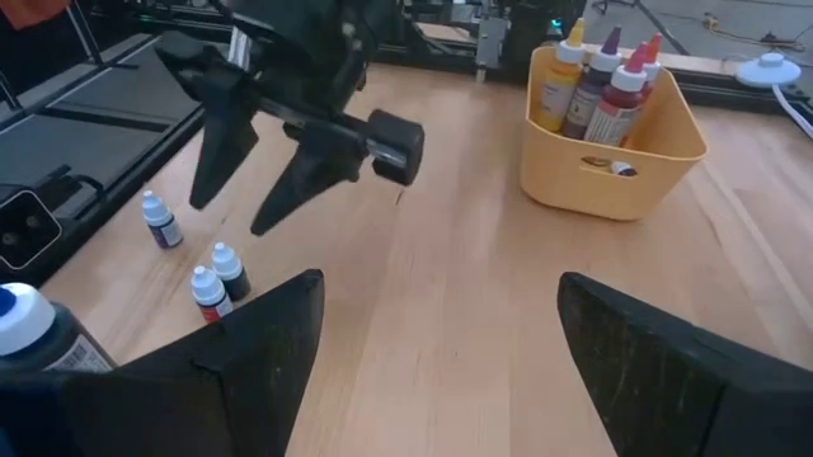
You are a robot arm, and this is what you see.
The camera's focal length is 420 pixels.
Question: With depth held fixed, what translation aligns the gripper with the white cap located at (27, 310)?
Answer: 16.5 centimeters to the left, then 3.4 centimeters down

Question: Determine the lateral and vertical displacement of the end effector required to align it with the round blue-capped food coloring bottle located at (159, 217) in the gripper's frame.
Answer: 18.7 centimeters to the left, then 4.1 centimeters down

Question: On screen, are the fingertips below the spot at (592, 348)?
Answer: no

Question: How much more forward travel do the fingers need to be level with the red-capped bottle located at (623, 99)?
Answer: ~29.8 centimeters

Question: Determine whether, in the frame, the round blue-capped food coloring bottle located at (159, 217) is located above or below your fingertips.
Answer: above

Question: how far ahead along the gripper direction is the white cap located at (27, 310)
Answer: ~4.9 centimeters

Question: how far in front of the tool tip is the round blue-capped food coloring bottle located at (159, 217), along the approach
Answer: ~18.2 centimeters

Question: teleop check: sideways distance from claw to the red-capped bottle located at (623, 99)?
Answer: 18.8 centimeters to the right

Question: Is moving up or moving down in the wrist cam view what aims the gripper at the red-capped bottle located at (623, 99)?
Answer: up

